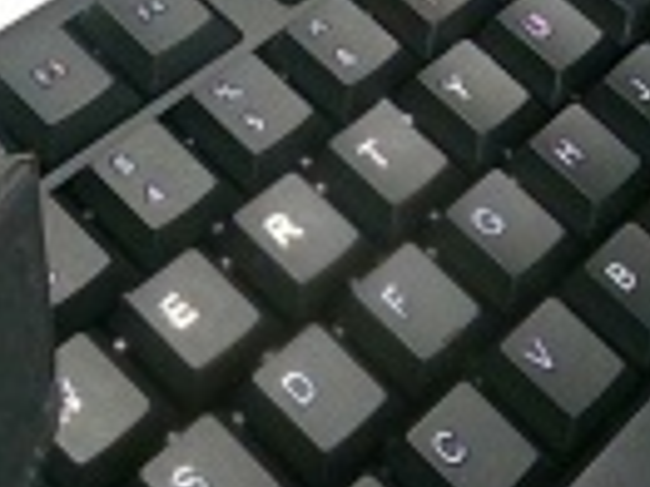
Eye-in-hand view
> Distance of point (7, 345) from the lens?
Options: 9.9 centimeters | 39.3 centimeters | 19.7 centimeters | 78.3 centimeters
9.9 centimeters
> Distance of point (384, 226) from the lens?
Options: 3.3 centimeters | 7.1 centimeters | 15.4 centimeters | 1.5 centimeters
15.4 centimeters
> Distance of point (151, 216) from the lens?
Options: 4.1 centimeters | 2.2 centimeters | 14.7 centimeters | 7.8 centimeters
14.7 centimeters
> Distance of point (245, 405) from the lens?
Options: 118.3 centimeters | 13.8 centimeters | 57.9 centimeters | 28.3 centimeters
13.8 centimeters
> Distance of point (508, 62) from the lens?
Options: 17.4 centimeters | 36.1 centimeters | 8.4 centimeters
17.4 centimeters
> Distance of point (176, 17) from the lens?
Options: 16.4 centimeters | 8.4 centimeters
16.4 centimeters
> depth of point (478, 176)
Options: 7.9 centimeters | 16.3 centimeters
16.3 centimeters
